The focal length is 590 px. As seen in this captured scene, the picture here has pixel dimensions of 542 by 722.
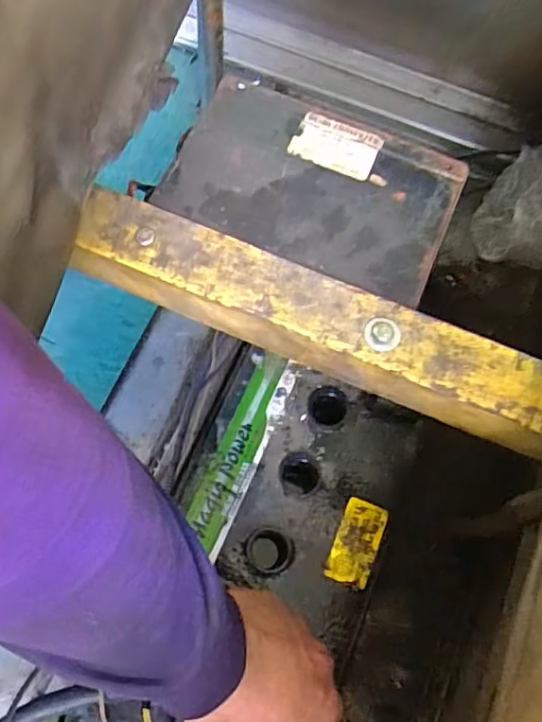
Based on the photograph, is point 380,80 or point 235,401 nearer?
point 235,401

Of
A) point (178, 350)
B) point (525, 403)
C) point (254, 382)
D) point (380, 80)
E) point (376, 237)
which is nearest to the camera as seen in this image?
point (525, 403)

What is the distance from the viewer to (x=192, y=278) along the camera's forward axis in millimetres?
314

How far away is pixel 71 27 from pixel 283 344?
177 millimetres

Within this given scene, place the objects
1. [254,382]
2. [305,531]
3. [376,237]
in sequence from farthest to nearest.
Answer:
1. [254,382]
2. [305,531]
3. [376,237]

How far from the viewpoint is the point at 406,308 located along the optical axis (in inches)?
12.41

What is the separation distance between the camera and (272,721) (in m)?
0.302

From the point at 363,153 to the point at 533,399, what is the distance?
0.173 metres

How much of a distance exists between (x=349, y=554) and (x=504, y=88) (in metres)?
0.533

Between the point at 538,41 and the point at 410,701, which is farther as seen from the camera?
the point at 538,41

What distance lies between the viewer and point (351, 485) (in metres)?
0.460

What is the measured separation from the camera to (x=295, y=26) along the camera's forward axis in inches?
27.66

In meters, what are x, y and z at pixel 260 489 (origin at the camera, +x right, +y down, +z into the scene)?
(-0.008, 0.101, 0.455)

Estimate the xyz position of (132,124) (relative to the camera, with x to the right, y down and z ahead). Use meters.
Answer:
(-0.069, -0.117, 0.298)

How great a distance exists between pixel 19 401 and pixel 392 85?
64.3cm

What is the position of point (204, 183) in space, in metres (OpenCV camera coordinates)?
(-0.038, -0.101, 0.342)

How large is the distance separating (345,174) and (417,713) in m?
0.405

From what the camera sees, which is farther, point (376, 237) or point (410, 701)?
point (410, 701)

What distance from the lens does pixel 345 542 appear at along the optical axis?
0.444m

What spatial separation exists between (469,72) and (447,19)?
0.213ft

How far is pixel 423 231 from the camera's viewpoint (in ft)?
1.120

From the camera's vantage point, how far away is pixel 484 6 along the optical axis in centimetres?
59.6

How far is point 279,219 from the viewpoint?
13.26 inches
